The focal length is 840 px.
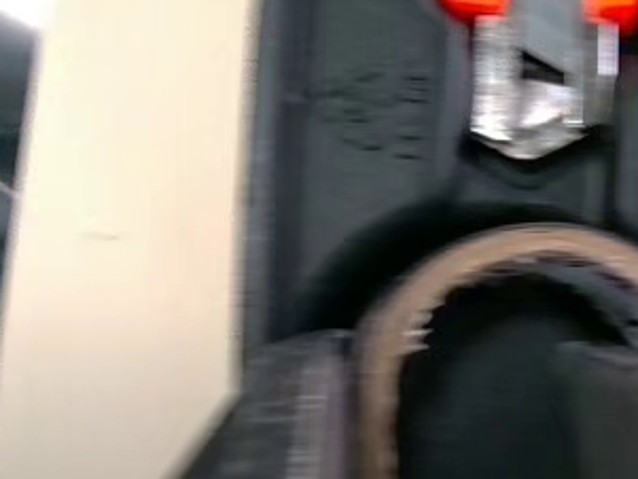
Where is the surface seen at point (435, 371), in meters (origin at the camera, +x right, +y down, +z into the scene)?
(0.016, 0.018, 0.110)

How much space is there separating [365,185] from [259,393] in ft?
0.109

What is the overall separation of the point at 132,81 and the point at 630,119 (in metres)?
0.075

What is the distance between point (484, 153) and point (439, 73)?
0.012m

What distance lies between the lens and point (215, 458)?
0.073 m

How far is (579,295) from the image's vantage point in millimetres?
110

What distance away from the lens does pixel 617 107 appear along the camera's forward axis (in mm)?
113

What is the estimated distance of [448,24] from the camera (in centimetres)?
11.4

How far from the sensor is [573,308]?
0.111 meters

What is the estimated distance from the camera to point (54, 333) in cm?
12.6

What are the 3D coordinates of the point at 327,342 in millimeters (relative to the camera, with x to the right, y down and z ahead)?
(1, 13, 104)

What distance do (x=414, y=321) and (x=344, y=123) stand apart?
0.027m

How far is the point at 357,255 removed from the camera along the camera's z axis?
0.358ft

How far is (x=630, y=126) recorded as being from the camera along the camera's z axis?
0.111m

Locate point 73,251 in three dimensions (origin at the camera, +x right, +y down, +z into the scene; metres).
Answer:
(-0.036, 0.002, 0.128)

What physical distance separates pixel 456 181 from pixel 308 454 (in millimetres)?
51

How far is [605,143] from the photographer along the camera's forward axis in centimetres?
11.3

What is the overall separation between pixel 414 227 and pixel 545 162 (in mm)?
21
